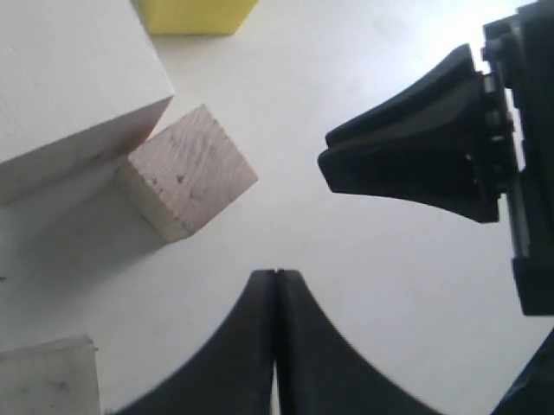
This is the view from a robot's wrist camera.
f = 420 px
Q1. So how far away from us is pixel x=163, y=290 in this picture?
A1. About 0.243m

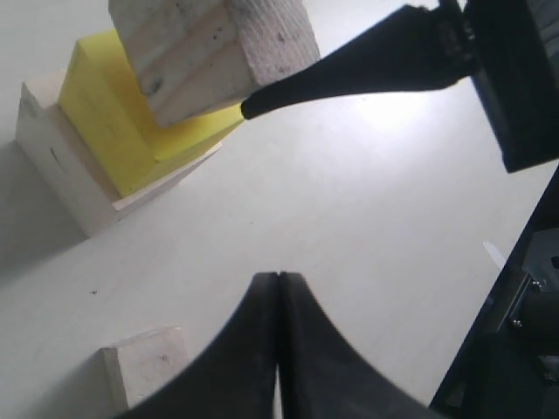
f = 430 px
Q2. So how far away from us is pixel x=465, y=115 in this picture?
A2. About 0.594m

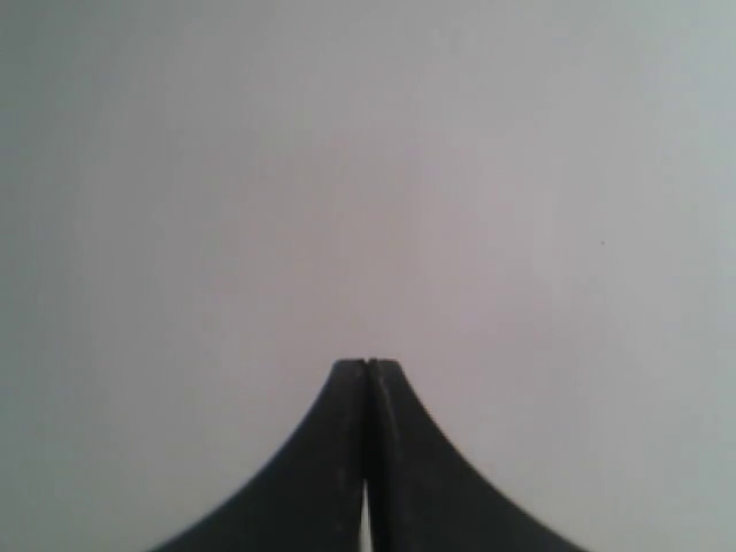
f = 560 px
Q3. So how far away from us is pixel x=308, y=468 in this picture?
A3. About 0.076m

